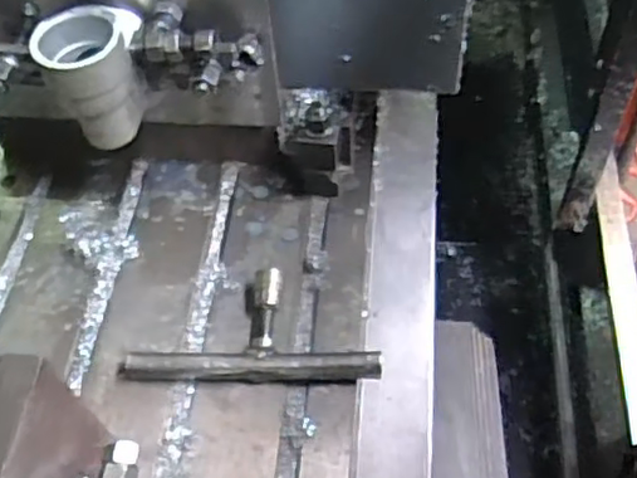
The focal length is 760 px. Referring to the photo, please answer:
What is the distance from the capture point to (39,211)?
2.765ft

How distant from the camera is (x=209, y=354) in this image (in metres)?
0.725

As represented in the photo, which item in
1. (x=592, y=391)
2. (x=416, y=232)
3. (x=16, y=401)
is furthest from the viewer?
(x=592, y=391)

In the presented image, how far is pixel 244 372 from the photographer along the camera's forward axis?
2.339 ft

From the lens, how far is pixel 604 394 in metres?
0.988

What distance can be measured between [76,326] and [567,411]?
0.637 metres

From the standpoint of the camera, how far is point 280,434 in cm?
69.2

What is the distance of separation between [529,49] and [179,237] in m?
0.724

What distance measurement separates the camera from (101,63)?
62.0 centimetres

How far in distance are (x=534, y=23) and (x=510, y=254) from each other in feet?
1.284

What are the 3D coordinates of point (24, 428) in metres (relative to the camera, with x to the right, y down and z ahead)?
(-0.193, 0.124, 0.506)

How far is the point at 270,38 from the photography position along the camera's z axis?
0.685 meters

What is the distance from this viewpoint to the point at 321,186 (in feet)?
2.791

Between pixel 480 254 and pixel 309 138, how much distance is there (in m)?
0.574

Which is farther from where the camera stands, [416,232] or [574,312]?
[574,312]

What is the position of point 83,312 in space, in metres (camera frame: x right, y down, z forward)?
(-0.237, 0.074, 0.778)

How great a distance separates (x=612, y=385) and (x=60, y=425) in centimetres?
72.4

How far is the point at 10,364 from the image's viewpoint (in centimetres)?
51.7

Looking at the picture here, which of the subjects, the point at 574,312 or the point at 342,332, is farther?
the point at 574,312

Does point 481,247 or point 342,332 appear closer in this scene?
point 342,332

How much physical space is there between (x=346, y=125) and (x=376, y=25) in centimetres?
14.3

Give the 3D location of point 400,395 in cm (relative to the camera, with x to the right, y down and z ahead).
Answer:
(8.4, 16.1, 78.3)

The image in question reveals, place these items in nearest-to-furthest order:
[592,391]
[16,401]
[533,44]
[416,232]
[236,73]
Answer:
[16,401] < [236,73] < [416,232] < [592,391] < [533,44]
